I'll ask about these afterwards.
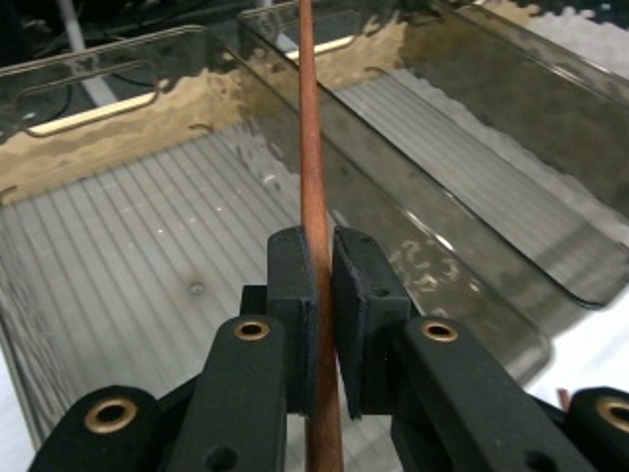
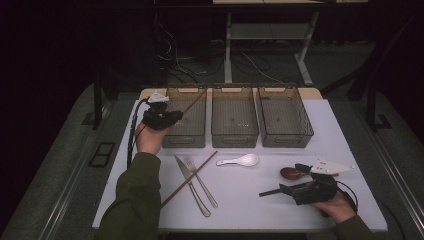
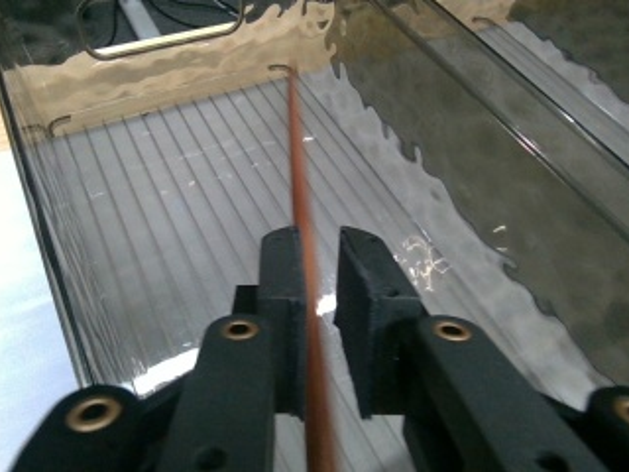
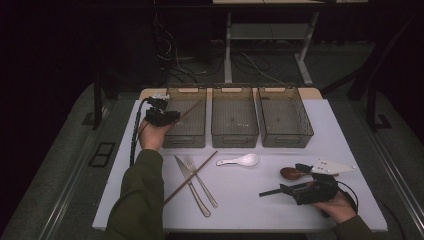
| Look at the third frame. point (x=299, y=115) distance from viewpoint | 250 mm |
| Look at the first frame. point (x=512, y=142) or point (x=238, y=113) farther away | Point (x=512, y=142) |
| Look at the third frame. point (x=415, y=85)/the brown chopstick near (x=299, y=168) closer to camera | Point (x=415, y=85) |
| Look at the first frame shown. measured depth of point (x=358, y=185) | 204 mm |
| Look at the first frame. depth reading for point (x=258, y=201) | 276 mm |
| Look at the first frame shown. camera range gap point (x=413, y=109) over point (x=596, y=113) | 75 mm |
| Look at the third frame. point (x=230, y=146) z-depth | 229 mm |
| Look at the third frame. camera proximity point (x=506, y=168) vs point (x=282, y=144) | Point (x=506, y=168) |
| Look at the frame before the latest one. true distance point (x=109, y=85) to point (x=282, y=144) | 99 mm |
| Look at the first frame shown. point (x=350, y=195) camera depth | 212 mm |
